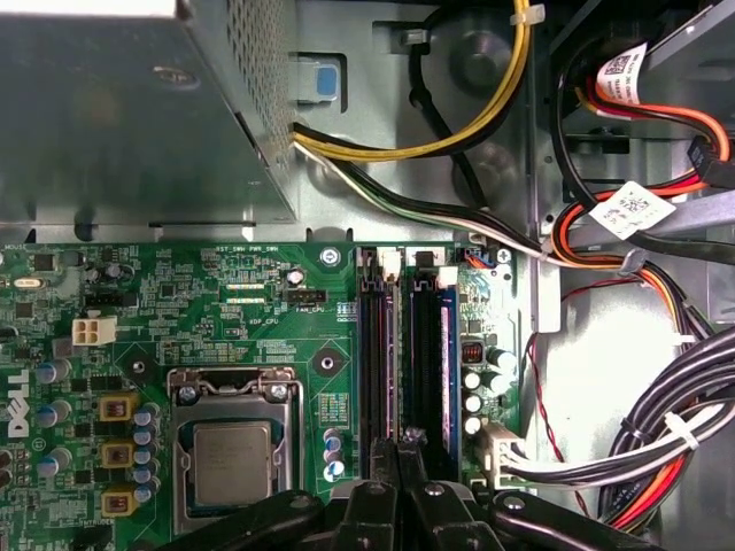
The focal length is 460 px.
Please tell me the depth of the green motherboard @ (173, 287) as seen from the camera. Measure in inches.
about 7.1 inches
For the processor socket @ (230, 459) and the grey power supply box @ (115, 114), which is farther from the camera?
the processor socket
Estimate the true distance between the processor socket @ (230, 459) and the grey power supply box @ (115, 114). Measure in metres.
about 0.145 metres
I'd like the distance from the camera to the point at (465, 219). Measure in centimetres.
about 18.7 centimetres
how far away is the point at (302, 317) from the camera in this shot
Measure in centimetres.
about 18.5 centimetres
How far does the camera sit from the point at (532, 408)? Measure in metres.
about 0.201 metres
